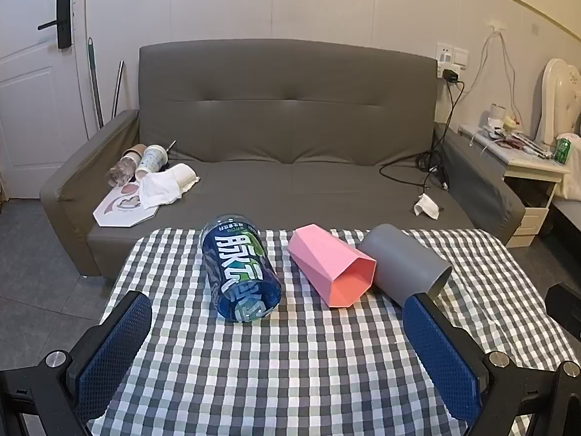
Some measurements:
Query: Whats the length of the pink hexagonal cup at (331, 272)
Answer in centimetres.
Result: Around 10.4 centimetres, longest side.
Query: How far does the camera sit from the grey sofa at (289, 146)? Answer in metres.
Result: About 1.106 metres from the camera.
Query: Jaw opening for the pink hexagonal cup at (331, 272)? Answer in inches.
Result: The pink hexagonal cup at (331, 272): about 2.3 inches.
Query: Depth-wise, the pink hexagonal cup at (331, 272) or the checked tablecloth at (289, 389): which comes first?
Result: It's the checked tablecloth.
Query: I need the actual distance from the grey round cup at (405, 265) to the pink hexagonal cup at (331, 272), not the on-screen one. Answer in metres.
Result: Looks like 0.083 metres.
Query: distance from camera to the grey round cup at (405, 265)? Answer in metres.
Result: 0.299 metres.
